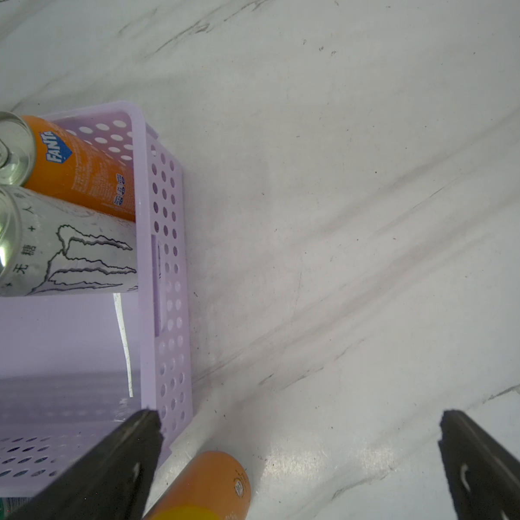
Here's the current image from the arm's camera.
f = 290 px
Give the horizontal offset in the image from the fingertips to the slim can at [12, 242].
left 144 millimetres
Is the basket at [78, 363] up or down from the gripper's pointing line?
down
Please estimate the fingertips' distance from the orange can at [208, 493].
167 millimetres
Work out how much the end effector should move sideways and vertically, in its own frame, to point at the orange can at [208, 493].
left 66 millimetres, then down 144 millimetres
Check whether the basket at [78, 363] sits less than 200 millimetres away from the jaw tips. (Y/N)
N
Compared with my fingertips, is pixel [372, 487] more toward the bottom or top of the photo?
bottom
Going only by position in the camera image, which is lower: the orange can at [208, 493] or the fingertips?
the orange can at [208, 493]
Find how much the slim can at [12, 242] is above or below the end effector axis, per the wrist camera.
up 31 millimetres
